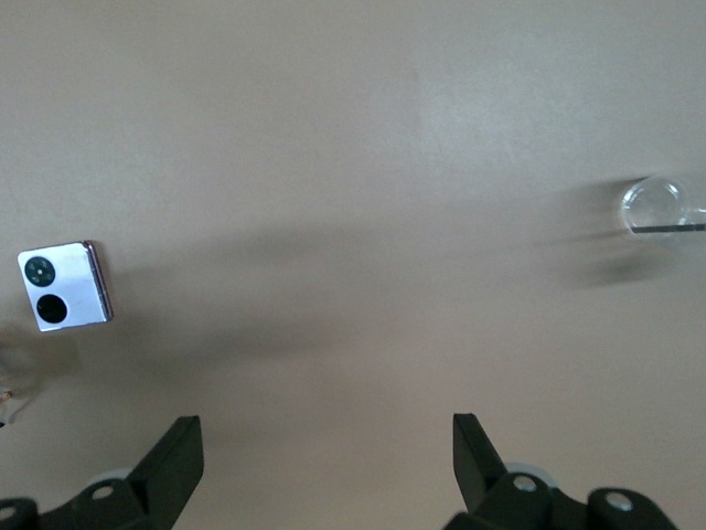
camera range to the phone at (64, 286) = 433 mm.
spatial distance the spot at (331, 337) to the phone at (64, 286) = 279 mm.
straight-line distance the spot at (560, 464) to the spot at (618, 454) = 62 mm.
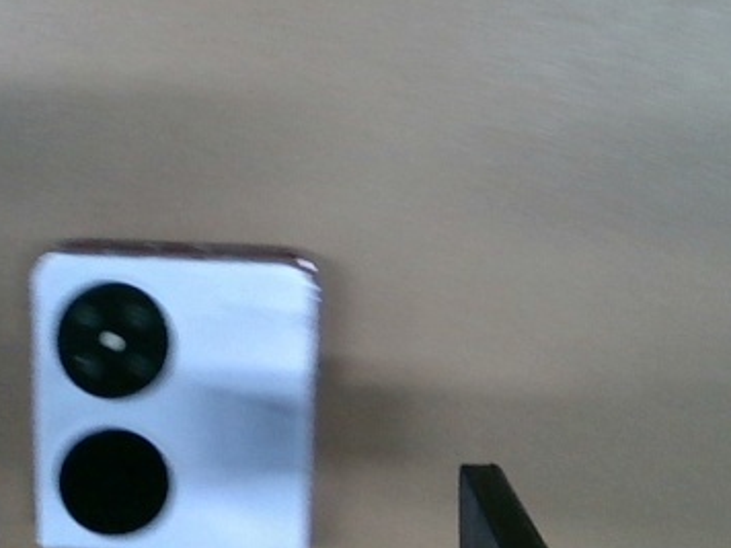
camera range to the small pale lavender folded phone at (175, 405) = 210 mm.
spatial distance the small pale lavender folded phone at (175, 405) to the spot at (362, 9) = 115 mm.
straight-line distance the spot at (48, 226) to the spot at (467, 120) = 118 mm.
